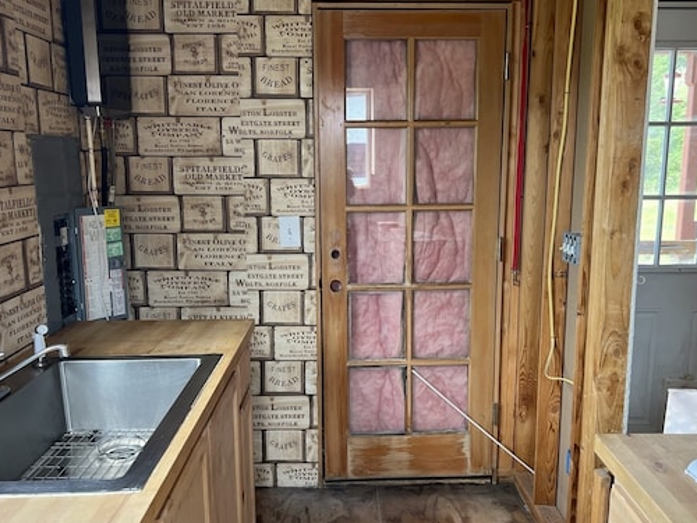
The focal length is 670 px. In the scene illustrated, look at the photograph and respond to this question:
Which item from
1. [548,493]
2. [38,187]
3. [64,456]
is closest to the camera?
[64,456]

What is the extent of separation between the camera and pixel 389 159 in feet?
9.35

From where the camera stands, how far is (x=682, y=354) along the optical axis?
3.17m

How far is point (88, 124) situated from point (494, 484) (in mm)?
2287

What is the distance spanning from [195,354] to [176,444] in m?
0.65

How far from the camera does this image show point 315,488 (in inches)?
117

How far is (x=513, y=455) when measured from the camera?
2982 mm

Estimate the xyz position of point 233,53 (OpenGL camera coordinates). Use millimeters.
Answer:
(-460, 829, -2705)

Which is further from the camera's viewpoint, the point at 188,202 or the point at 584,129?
the point at 188,202

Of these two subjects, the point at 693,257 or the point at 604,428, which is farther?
the point at 693,257

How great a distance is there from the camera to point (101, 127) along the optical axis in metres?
2.61

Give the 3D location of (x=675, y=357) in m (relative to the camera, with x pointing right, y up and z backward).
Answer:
(1.56, -0.46, -3.17)

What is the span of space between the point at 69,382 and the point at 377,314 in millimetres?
1402

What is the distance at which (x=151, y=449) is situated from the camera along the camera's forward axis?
52.9 inches

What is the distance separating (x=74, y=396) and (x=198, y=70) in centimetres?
142

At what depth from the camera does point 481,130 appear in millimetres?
2829

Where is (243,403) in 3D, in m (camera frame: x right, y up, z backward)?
(-0.35, -0.48, -2.22)

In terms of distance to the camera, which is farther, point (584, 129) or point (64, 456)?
point (584, 129)

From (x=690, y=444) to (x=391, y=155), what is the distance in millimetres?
1765

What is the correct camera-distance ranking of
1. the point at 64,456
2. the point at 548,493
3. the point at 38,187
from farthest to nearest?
the point at 548,493 → the point at 38,187 → the point at 64,456

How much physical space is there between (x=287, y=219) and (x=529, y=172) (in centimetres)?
101

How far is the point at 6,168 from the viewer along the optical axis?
187 centimetres

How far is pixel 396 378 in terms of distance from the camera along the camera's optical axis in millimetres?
2983
